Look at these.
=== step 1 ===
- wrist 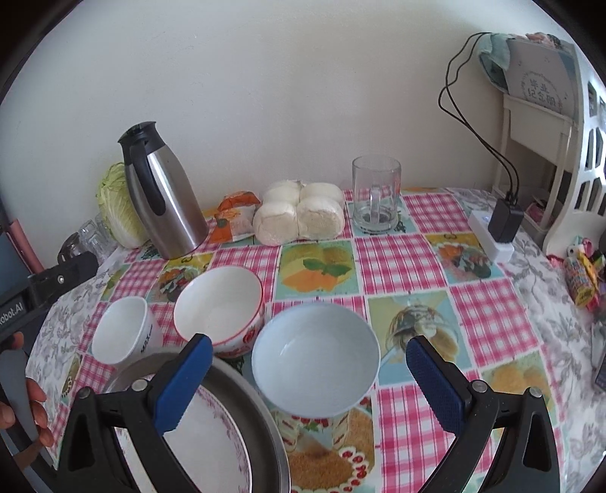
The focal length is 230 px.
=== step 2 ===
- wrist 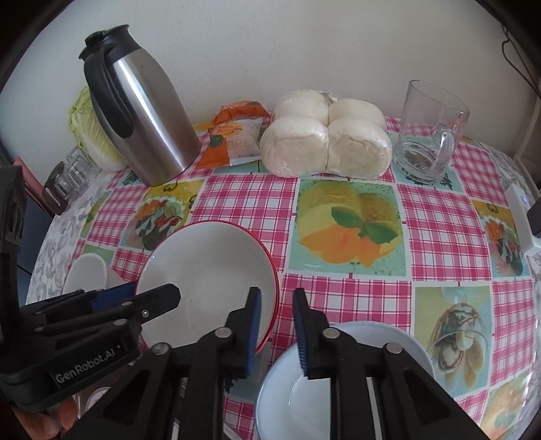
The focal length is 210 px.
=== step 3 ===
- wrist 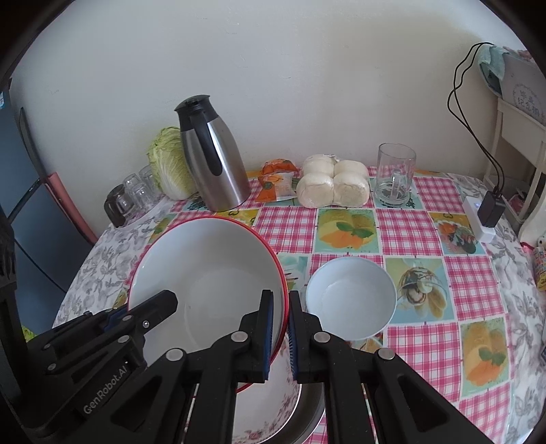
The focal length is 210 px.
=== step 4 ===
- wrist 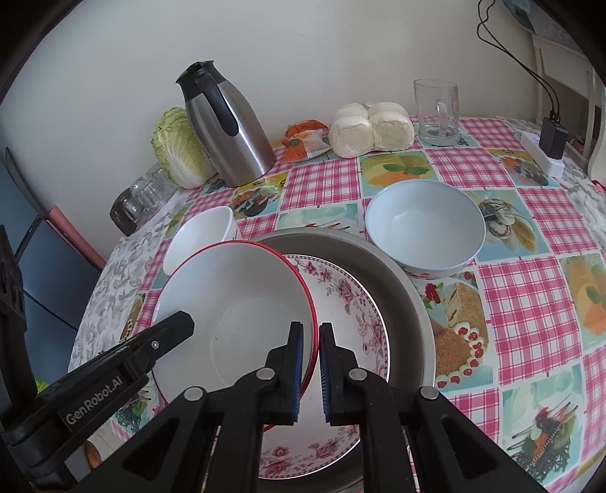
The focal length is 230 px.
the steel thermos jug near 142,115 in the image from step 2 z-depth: 0.194 metres
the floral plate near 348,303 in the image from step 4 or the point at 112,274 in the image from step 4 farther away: the point at 112,274 in the image from step 4
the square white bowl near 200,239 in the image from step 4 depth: 0.320 metres
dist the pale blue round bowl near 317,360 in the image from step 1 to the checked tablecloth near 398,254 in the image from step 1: 0.209 metres
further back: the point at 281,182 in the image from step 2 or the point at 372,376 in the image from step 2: the point at 281,182 in the image from step 2
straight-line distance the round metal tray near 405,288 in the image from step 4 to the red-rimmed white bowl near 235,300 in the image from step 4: 0.124 metres
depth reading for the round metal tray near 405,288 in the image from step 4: 0.148 metres
